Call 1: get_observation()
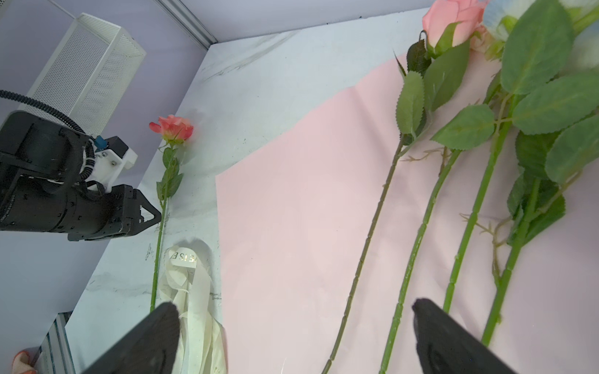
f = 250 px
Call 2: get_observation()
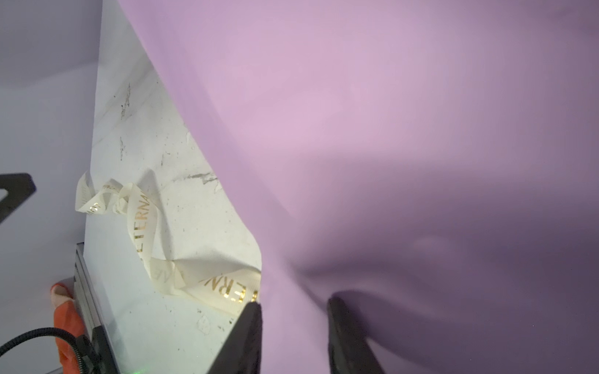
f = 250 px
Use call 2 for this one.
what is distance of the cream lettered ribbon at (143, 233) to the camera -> 21.4 cm
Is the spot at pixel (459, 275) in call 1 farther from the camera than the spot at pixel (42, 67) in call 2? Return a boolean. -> False
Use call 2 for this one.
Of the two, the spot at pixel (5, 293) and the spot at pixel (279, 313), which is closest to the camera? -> The spot at pixel (279, 313)
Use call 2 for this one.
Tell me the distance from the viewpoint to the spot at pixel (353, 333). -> 7.7 cm
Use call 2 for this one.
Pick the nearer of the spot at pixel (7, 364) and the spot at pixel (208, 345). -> The spot at pixel (208, 345)
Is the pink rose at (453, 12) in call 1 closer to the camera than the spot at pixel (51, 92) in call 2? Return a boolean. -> True
